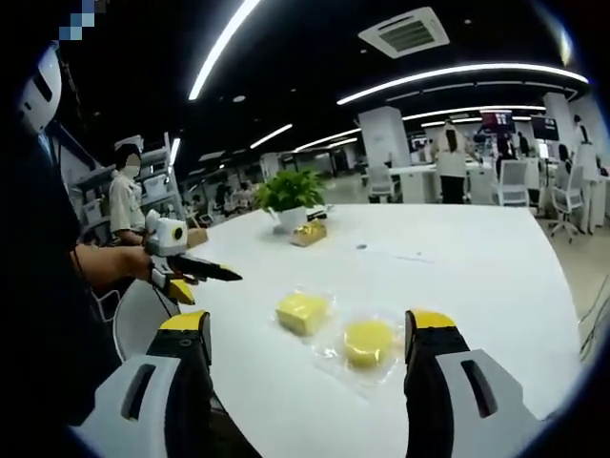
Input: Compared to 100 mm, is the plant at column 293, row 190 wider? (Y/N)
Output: Y
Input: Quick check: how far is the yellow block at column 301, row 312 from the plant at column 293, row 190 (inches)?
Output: 26 in
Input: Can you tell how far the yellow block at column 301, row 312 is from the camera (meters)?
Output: 0.36 m
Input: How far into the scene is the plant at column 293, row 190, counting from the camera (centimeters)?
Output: 93 cm
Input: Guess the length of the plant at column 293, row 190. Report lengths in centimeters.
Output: 33 cm
